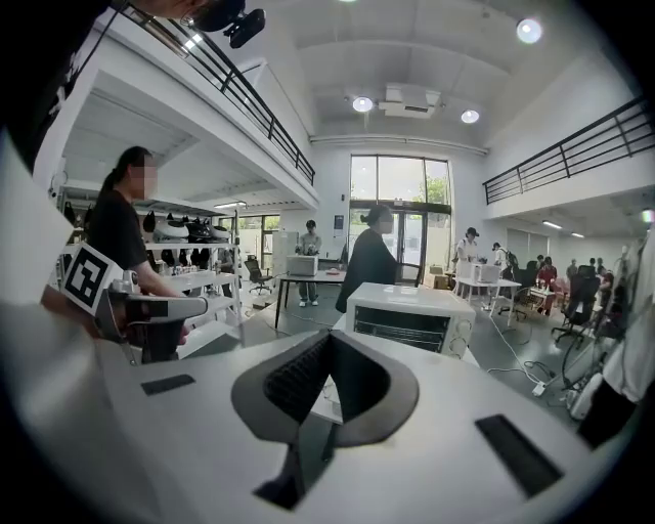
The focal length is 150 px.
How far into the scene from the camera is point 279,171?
274.9cm

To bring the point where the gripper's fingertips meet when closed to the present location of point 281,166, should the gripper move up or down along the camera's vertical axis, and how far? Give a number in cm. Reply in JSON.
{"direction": "up", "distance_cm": 185.4}

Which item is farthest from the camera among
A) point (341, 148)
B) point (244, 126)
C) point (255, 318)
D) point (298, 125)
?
point (341, 148)

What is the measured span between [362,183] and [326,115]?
2.904 m

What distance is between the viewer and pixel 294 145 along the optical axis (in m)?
3.556

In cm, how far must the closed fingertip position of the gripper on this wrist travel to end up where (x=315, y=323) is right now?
239.7

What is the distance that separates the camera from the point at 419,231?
4.846m

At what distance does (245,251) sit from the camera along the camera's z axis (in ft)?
20.576

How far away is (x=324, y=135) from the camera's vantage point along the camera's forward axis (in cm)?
482.2

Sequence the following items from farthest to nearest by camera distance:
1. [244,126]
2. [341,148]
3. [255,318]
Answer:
1. [341,148]
2. [255,318]
3. [244,126]

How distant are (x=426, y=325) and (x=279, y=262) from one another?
206.19 inches

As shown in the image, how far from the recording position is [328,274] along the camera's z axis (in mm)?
2363

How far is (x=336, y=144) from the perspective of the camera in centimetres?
496.6

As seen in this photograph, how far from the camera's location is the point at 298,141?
4131 mm

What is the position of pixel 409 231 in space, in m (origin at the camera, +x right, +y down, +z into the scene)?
(2.742, -0.900, 4.916)

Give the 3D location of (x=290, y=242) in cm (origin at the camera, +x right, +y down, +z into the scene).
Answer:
(-132.5, -54.8, 515.2)

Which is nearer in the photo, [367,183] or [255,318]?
[255,318]

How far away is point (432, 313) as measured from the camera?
16.95 inches

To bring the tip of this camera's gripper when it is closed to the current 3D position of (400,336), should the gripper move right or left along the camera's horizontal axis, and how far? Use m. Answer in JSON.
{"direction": "right", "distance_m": 0.260}

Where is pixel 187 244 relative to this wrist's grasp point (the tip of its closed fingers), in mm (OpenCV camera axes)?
(-1471, -200, 1184)

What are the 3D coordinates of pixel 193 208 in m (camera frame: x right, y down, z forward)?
(-1.582, -0.584, 1.433)

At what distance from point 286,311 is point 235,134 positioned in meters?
2.907

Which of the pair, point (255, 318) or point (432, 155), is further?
point (432, 155)

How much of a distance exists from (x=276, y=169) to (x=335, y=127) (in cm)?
396.8

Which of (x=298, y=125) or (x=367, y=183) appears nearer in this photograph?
(x=298, y=125)

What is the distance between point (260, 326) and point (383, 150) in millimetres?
6305

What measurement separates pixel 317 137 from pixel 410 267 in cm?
537.9
